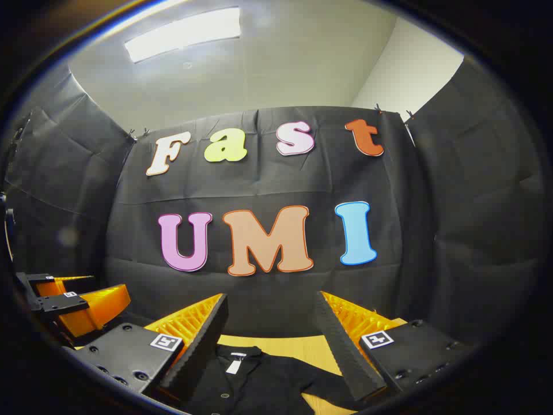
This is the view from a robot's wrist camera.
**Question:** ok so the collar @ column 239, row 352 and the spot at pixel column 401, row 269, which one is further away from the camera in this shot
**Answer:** The spot at pixel column 401, row 269

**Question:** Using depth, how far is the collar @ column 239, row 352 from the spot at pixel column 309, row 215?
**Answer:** Roughly 65.2 centimetres

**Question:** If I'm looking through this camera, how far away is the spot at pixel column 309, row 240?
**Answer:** Roughly 71.8 centimetres

